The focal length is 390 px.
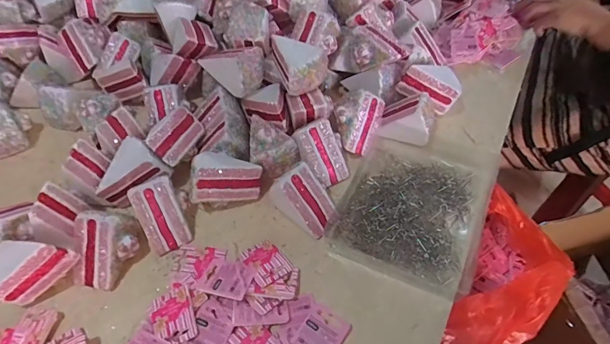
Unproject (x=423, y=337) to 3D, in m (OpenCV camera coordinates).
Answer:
(0.132, 0.185, 0.435)

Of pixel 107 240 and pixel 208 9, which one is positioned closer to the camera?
pixel 107 240

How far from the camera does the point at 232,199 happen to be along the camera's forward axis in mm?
524

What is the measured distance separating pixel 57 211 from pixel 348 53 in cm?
47.0

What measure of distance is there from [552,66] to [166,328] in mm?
1638

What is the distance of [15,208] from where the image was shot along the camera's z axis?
48.9cm

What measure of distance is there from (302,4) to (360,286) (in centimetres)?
44.7

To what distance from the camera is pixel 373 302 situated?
1.506ft

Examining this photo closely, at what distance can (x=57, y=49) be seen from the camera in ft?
2.239

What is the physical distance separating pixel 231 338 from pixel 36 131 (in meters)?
0.504

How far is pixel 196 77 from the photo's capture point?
66.5 cm

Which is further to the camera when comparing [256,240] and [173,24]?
[173,24]

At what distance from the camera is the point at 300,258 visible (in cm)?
49.5

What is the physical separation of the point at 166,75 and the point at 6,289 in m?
0.366

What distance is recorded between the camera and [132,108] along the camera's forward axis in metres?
0.688

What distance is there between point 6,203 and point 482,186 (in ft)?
2.253

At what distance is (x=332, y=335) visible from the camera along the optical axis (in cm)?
42.8

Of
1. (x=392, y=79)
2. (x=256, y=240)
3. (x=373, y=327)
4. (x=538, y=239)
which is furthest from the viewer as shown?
(x=538, y=239)

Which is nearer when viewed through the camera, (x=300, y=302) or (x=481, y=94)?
(x=300, y=302)

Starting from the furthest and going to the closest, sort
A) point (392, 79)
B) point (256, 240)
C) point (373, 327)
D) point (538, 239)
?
point (538, 239) > point (392, 79) > point (256, 240) > point (373, 327)

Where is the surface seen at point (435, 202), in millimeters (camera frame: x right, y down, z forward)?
(180, 42, 535)

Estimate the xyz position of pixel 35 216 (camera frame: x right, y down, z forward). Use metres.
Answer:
(-0.310, 0.051, 0.447)

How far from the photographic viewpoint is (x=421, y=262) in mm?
484
